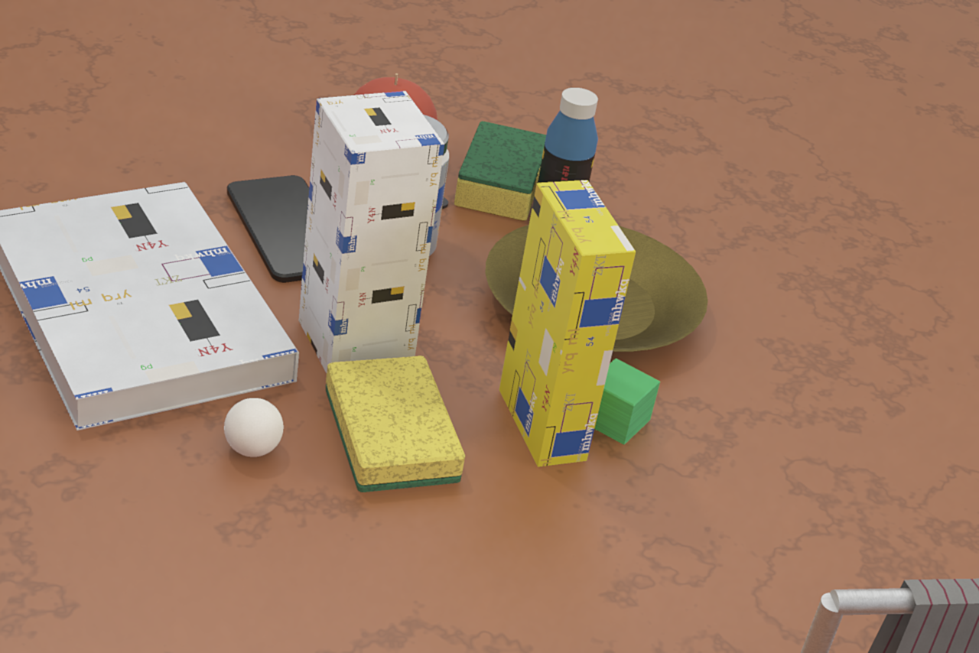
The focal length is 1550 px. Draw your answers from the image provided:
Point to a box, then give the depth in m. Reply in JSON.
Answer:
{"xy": [564, 320], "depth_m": 1.025}

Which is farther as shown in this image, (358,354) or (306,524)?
(358,354)

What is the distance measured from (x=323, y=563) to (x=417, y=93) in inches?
20.11

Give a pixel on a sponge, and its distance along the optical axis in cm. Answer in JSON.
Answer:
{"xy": [500, 171], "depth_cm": 134.6}

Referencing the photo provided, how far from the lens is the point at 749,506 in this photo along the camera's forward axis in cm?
109.4

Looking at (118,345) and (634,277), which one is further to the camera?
(634,277)

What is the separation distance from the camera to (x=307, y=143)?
140.5 cm

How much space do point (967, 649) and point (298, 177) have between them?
2.423 ft

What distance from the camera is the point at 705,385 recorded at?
1.199 meters

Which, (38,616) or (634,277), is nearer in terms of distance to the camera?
(38,616)

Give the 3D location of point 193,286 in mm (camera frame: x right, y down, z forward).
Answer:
(-221, -30, 1163)

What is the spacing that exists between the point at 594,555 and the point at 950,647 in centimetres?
28.6

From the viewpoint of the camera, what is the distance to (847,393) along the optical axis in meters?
1.216

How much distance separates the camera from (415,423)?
1.077m

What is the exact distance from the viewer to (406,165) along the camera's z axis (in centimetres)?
105.1

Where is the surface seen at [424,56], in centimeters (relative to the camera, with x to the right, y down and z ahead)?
(-6.6, -27.4, 157.3)

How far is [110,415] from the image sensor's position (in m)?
1.070

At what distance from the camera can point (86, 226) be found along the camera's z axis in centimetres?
120.6

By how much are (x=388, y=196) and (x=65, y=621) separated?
13.74 inches
